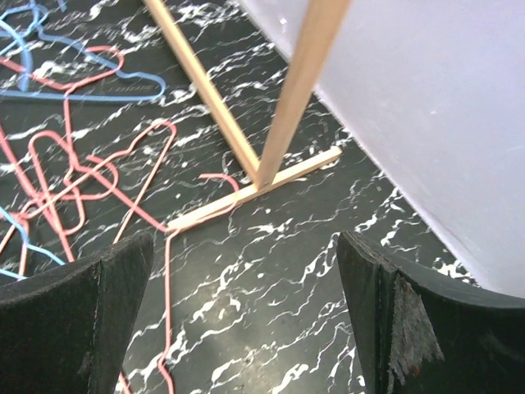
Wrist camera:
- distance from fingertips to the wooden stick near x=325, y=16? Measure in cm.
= 14.0
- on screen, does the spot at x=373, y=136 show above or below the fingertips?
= above
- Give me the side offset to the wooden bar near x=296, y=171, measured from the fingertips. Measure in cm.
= 6.0 right
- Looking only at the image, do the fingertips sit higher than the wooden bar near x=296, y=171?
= no
